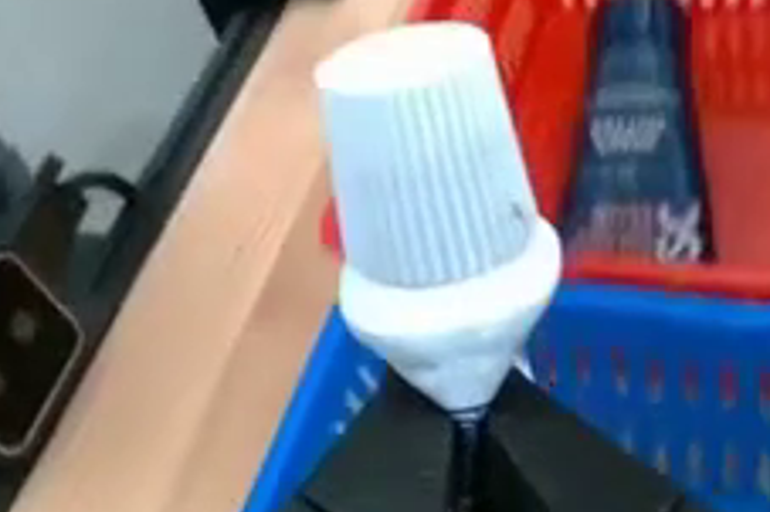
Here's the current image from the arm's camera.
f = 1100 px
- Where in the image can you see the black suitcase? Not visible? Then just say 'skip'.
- skip
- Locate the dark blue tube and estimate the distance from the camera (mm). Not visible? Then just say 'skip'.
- (636, 130), 280 mm
